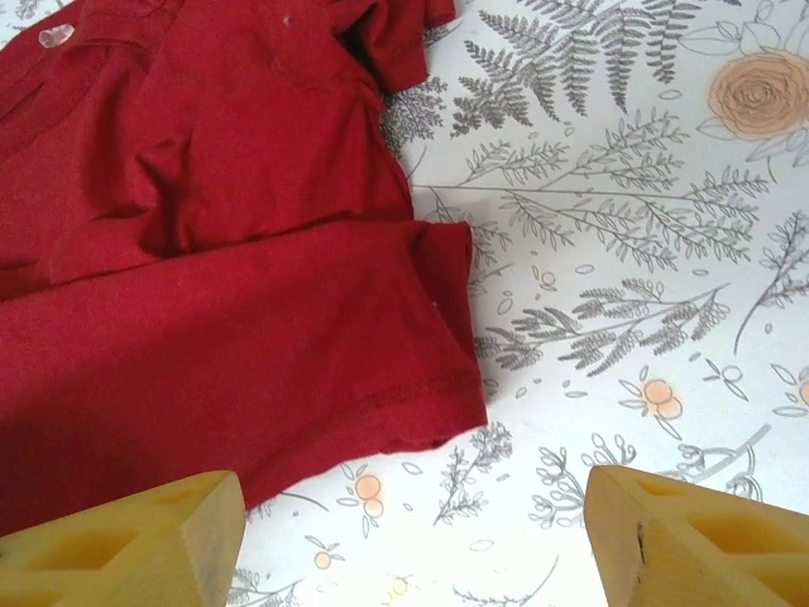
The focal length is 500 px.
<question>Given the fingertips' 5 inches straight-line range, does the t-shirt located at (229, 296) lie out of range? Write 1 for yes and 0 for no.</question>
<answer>1</answer>
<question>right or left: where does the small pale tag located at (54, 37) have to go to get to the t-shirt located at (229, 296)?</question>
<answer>right</answer>
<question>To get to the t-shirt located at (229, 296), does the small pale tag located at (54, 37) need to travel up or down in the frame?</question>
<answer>down</answer>
